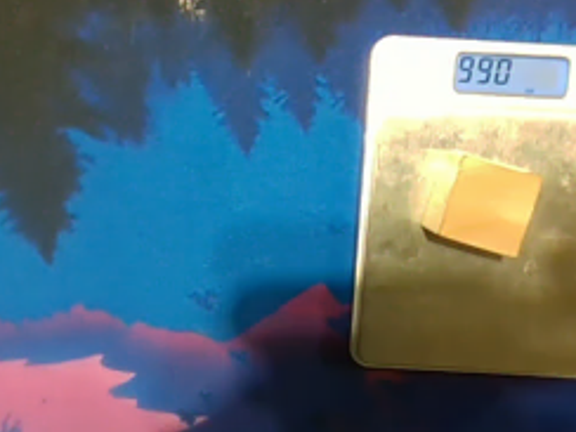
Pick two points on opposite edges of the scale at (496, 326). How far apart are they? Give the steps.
True size: about 12.5 cm
Edges: (490, 370), (512, 43)
Size in the image = sqrt((512 - 490)^2 + (370 - 43)^2) = 328 px
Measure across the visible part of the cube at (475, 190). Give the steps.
True size: about 3.2 cm
Edges: (460, 247), (485, 158)
Size in the image = sqrt((485 - 460)^2 + (247 - 158)^2) = 92 px
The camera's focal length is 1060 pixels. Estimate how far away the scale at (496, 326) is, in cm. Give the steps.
Depth = focal length * true size / size in the image = 1060 * 12.5 / 328 = 40.4 cm
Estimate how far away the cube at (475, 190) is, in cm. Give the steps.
Depth = focal length * true size / size in the image = 1060 * 3.2 / 92 = 36.9 cm
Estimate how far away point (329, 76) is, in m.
0.410
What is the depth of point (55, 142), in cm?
41.2
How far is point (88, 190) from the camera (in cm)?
41.5
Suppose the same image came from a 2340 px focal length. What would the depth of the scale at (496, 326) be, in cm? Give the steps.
Depth = focal length * true size / size in the image = 2340 * 12.5 / 328 = 89.2 cm
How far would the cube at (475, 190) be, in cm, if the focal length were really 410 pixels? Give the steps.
Depth = focal length * true size / size in the image = 410 * 3.2 / 92 = 14.3 cm
